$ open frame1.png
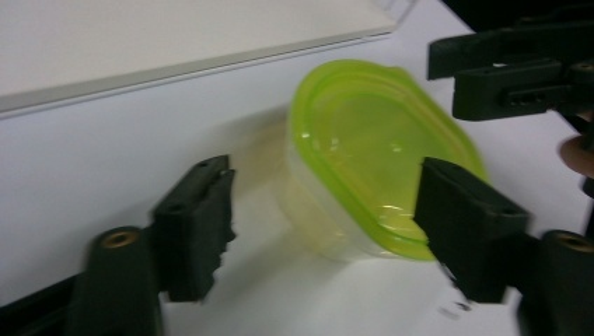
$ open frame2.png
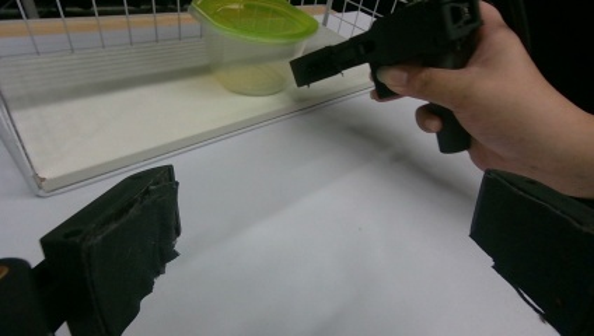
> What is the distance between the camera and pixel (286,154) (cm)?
around 25.5 cm
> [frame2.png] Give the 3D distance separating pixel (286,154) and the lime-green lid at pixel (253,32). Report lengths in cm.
around 10.2 cm
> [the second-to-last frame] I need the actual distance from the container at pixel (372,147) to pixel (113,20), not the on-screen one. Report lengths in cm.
around 16.2 cm
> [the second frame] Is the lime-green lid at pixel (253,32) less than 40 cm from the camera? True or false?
true
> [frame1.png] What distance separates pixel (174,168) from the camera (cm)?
around 15.7 cm
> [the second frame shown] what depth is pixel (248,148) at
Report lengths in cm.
around 25.1 cm
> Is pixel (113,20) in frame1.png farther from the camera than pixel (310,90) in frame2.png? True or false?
false
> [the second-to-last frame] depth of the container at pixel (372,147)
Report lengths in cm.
around 14.1 cm
